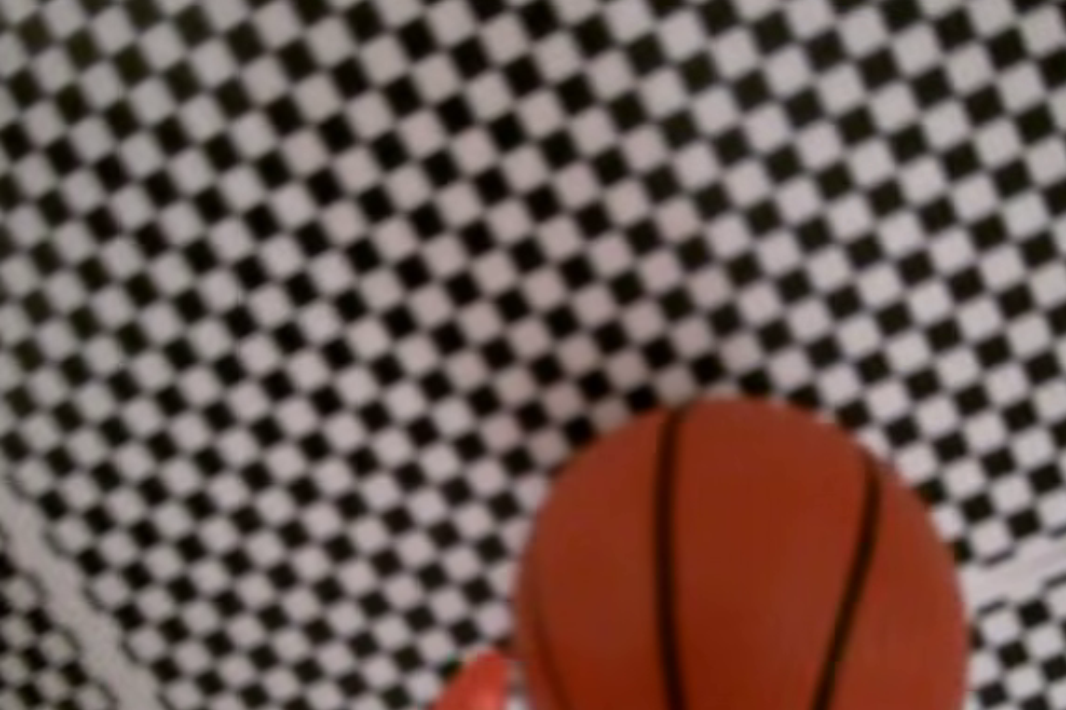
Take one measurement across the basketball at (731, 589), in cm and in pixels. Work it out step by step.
Actual size ≈ 5.4 cm
Endpoints: (517, 589), (958, 589)
Apparent size = 958 − 517 = 441 px
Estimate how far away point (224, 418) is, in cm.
12.7
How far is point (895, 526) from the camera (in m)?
0.076
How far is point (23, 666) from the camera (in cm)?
13.8
